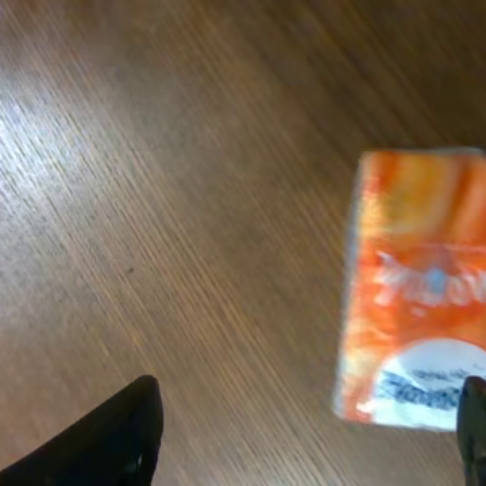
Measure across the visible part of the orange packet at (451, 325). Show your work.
Actual size ≈ 7.7 cm
Edges: (443, 430), (467, 150)
Size in the image = √((467 − 443)² + (430 − 150)²) = 281 px
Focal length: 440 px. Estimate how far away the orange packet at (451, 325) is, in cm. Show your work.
Distance = focal length × actual size / size in the image = 440 × 7.7 / 281 = 12.1 cm
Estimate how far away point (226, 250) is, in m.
0.146
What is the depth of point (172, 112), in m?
0.147
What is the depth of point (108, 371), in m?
0.159
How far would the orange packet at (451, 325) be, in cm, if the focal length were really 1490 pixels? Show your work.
Distance = focal length × actual size / size in the image = 1490 × 7.7 / 281 = 40.8 cm
